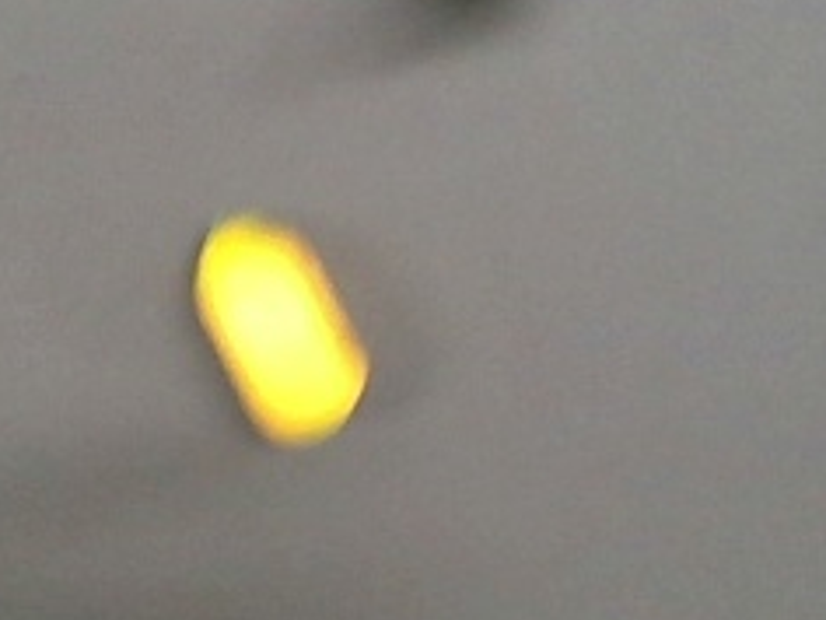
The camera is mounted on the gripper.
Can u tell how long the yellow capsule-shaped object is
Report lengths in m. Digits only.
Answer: 0.089
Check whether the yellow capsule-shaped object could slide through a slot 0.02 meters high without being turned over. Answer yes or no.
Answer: no
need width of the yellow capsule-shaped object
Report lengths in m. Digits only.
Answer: 0.049
